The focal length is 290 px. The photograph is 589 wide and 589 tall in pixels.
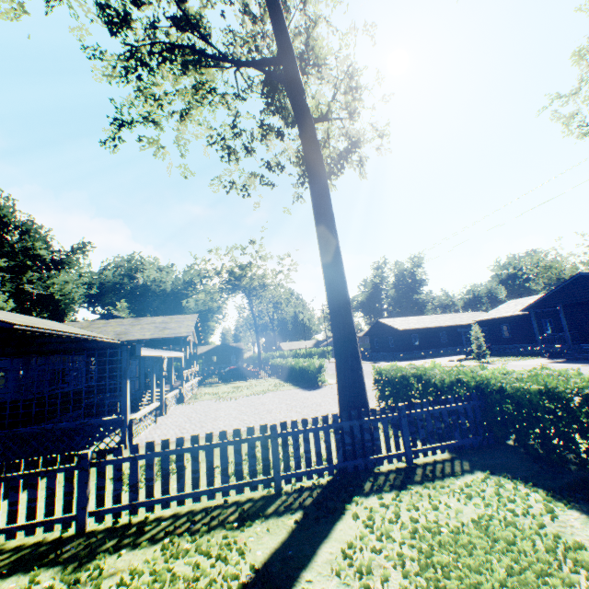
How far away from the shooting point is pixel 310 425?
10.9m

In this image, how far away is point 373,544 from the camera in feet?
13.5

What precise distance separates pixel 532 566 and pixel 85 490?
677 centimetres

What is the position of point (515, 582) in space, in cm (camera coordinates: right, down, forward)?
(246, 320, 327)

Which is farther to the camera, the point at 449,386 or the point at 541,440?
the point at 449,386

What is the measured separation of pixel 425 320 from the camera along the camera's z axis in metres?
48.5

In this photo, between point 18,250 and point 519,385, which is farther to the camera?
point 18,250

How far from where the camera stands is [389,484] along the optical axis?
18.8 ft

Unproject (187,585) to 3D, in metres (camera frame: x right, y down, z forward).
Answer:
(-1.32, 3.58, 3.62)

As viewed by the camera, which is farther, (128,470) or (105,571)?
(128,470)

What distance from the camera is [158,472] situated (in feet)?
25.0

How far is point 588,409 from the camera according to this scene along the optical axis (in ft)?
18.9

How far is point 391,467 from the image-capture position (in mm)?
6551

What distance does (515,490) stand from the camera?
198 inches

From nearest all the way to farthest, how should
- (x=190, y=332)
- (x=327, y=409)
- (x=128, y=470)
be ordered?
1. (x=128, y=470)
2. (x=327, y=409)
3. (x=190, y=332)

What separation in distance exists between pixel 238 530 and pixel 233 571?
3.04 feet

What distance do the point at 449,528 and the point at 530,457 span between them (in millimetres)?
3646

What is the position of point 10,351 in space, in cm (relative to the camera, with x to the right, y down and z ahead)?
(-924, 184, 959)

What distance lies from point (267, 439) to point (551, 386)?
5697 mm

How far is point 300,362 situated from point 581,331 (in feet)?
88.6

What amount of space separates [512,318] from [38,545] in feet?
139

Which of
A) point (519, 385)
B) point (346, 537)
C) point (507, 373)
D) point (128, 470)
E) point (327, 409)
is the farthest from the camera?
point (327, 409)

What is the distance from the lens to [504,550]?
3723 millimetres
